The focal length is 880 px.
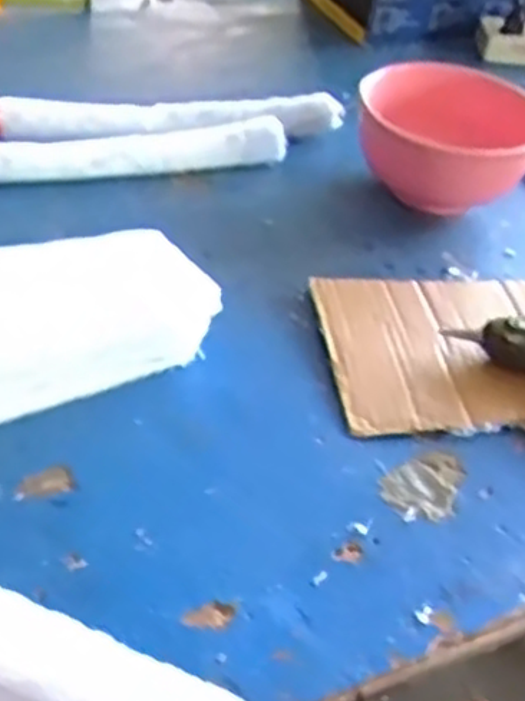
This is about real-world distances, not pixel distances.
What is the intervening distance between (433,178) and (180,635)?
1.388 ft

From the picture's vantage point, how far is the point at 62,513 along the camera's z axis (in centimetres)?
45.7

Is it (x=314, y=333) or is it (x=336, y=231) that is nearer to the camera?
(x=314, y=333)

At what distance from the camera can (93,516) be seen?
0.457m

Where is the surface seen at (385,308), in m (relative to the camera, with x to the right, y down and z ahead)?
(0.084, -0.028, 0.609)

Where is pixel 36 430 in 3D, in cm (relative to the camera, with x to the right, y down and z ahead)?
(-13.0, 4.6, 50.0)

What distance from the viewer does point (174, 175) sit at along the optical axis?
73.9 cm

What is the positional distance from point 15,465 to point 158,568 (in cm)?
10.5

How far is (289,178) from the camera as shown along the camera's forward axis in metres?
0.758

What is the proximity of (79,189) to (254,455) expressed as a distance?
0.293 m

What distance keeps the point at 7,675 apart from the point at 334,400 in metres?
0.342

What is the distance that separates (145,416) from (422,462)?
16.6 cm

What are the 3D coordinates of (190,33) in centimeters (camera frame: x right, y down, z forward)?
(-7.6, -32.7, 94.6)

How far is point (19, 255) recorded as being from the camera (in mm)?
536

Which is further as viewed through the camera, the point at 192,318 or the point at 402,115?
the point at 402,115

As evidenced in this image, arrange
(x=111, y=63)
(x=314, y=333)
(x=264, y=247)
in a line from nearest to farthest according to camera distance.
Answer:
1. (x=314, y=333)
2. (x=264, y=247)
3. (x=111, y=63)

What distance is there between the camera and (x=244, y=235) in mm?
690

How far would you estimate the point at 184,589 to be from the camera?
0.429 metres

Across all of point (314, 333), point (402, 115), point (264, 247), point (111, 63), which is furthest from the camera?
point (111, 63)

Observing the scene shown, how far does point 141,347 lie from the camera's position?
0.539 m

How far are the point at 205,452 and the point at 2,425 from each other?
0.119 meters

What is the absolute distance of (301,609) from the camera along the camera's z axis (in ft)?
1.399

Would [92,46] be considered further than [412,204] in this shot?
Yes
